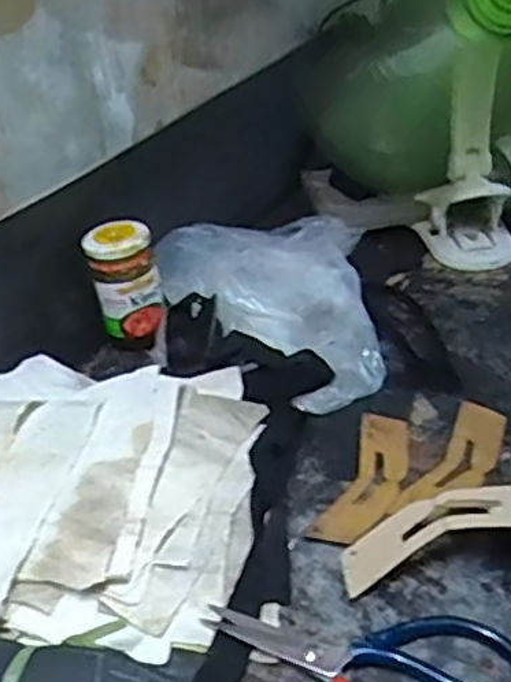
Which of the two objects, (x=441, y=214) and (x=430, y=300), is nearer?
(x=430, y=300)

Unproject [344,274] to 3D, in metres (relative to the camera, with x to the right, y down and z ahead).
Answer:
(0.084, -0.063, 0.742)

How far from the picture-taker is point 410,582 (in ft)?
1.621

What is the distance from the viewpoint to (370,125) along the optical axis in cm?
107.7

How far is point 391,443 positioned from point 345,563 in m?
0.124

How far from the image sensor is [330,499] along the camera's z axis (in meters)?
0.562

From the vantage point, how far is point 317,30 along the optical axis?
967 millimetres

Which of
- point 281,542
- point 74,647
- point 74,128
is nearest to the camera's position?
point 74,647

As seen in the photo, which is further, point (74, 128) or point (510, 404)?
point (74, 128)

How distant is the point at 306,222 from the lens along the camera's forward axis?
2.746ft

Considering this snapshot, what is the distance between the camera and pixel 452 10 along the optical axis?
0.648 m

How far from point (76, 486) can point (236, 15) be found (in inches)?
21.85

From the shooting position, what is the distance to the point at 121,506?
1.777 ft

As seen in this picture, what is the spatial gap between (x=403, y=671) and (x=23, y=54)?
55.1 centimetres

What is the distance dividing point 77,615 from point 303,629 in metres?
0.144

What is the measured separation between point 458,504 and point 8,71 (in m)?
0.488

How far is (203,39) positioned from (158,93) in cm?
8.8

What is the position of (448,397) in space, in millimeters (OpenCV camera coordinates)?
(159, 47, 639)

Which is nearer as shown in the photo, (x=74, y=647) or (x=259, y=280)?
(x=74, y=647)

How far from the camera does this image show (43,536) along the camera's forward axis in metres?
0.523

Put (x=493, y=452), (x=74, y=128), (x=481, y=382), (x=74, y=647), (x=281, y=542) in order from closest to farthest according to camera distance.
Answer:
(x=74, y=647), (x=281, y=542), (x=493, y=452), (x=481, y=382), (x=74, y=128)

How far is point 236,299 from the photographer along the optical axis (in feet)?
2.301

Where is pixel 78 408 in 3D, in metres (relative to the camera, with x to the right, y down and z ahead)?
(-0.142, 0.055, 0.621)
